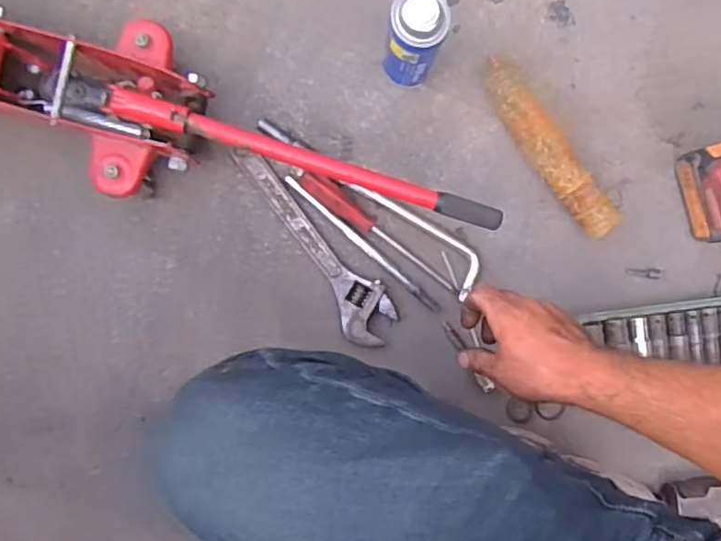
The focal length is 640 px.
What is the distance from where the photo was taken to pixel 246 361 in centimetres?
48.1

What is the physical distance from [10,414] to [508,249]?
595 mm

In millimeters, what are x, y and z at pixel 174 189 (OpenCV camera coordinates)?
(-210, -92, 775)

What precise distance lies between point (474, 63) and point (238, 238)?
0.352 m

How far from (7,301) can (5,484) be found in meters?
0.202

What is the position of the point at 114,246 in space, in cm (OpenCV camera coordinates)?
(-27.5, -2.7, 77.4)

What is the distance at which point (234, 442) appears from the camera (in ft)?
1.370

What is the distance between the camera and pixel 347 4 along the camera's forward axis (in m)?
0.767

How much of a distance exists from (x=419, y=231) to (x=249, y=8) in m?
0.324

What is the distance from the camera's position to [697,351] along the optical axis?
2.505 feet

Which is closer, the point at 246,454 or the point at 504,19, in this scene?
the point at 246,454

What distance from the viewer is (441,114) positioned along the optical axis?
0.778 metres

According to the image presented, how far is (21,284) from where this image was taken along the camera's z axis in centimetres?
76.6

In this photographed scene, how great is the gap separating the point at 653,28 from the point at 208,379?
68.9 cm

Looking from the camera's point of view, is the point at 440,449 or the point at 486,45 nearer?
the point at 440,449

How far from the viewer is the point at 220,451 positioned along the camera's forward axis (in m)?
0.416

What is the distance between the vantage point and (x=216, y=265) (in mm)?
782

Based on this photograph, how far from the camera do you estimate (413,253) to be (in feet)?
2.569

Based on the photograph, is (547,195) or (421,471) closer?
(421,471)

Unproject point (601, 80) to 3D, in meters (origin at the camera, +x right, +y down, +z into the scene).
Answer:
(0.303, -0.239, 0.784)

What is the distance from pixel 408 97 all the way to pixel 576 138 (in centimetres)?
21.4
